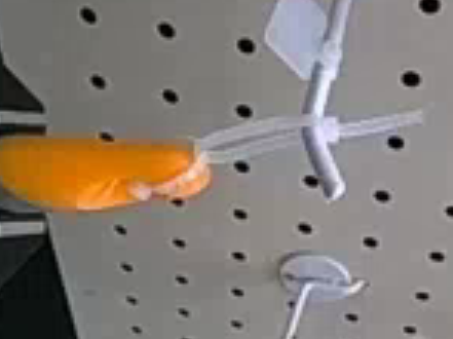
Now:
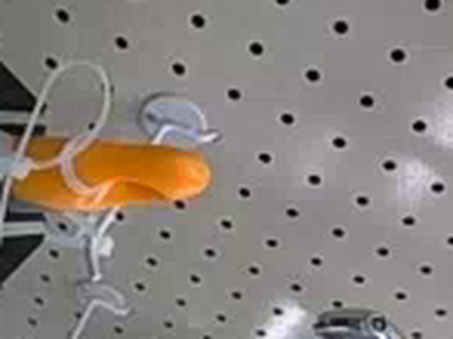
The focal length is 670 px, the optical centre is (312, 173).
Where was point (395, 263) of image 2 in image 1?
out of view
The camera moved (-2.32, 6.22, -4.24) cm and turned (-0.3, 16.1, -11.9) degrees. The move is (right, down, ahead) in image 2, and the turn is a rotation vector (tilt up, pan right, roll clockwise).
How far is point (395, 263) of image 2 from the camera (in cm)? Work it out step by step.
Match in image 1: out of view, so can't triangulate
Estimated depth ≈ 38.6 cm
